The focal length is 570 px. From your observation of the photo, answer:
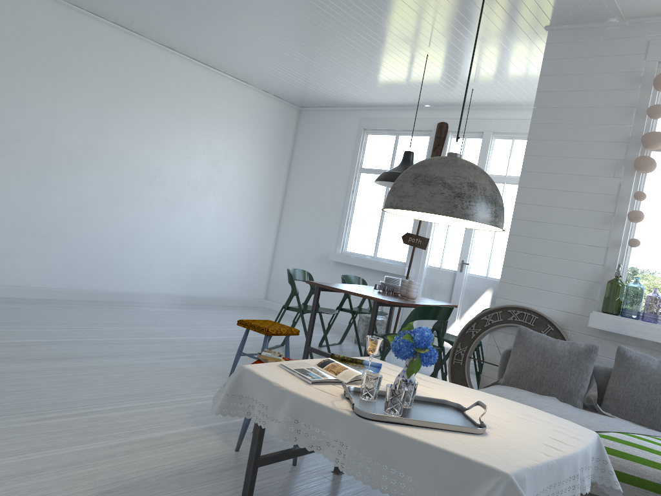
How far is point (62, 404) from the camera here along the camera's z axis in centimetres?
380

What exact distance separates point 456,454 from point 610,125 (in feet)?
12.5

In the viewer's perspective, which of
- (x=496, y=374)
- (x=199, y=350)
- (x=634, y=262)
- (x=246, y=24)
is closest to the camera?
(x=634, y=262)

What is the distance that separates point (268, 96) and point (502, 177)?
4217 mm

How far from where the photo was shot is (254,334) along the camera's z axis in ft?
24.7

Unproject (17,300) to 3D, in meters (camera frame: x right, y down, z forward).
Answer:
(-3.77, 0.51, 6.91)

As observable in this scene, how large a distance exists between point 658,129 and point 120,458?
183 inches

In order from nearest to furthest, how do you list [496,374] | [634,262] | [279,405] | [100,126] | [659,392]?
[279,405]
[659,392]
[634,262]
[496,374]
[100,126]

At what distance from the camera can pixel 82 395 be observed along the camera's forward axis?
4041 mm

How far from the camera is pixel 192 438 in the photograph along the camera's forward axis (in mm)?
3627

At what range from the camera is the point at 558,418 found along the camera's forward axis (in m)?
2.91

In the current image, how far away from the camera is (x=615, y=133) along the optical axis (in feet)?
15.8

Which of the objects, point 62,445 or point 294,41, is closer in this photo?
point 62,445

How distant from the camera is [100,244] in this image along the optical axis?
7.83 meters

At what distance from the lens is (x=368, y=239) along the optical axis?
9.22 m

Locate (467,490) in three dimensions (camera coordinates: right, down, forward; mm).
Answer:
(491, 834, 2059)

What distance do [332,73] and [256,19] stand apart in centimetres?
174

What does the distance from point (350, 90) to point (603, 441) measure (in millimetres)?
6434

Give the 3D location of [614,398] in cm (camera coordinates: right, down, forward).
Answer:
(202, 100, 408)

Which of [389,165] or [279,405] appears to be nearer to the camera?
[279,405]

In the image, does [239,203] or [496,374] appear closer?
[496,374]

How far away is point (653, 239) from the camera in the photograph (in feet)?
15.1

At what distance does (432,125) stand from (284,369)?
652 cm
